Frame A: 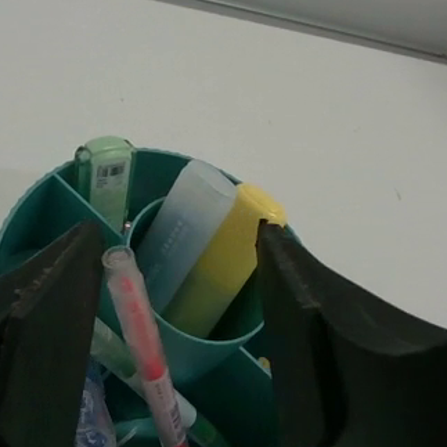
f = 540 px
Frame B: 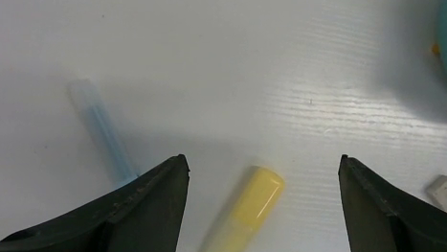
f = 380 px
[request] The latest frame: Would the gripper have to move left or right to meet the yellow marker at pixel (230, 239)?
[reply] Left, no doubt.
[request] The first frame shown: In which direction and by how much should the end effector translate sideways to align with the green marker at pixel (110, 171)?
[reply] That's 3.3 cm left.
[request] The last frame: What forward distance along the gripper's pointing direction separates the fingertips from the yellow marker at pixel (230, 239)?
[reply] Estimated 2.4 cm.
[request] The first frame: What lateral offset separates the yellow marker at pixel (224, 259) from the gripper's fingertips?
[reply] Estimate: 1.6 cm right.
